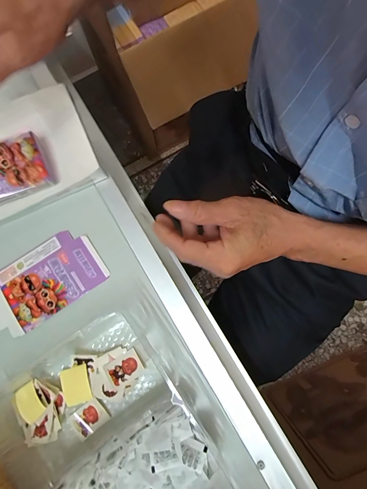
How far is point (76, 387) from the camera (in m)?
0.311
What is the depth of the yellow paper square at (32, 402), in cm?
30.8
